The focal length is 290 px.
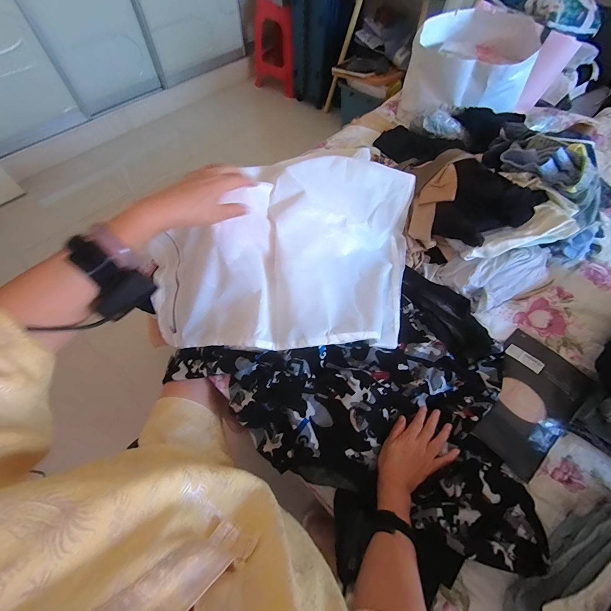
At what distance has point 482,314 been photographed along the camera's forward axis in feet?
2.169

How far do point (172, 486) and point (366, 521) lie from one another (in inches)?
12.13

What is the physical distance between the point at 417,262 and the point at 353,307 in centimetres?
25.4

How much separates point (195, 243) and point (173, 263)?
0.094 metres

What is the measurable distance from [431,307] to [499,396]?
0.737 ft

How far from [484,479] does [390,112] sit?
1.197m

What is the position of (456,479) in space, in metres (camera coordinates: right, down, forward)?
(0.249, 0.288, 0.478)

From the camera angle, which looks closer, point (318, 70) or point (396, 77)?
point (396, 77)

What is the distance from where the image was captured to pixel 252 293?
1.808 feet

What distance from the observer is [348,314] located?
0.565m

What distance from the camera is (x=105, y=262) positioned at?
333mm

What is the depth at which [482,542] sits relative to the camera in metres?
0.437

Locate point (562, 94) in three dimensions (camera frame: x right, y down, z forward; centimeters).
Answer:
(94.0, -77.3, 106.0)

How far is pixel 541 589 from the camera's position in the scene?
1.341 ft

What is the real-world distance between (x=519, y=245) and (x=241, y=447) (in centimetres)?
102.3

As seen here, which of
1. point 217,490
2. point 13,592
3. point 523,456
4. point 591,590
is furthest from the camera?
point 523,456

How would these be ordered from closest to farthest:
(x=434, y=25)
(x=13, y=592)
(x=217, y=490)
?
(x=13, y=592)
(x=217, y=490)
(x=434, y=25)

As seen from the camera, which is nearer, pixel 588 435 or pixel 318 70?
pixel 588 435

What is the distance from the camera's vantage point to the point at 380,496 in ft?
1.505

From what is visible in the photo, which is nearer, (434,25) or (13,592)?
(13,592)

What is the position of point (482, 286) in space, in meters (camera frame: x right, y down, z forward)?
(0.402, -0.044, 0.661)

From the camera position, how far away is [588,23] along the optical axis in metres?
1.078

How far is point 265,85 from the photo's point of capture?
1983mm
